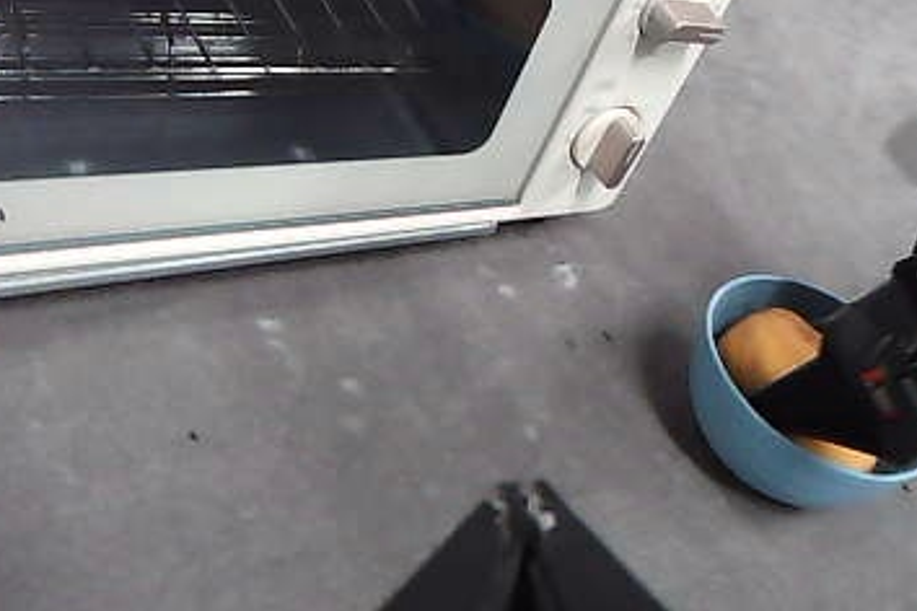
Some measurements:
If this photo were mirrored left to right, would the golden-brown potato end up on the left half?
Yes.
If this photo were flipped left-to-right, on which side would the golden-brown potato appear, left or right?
Left.
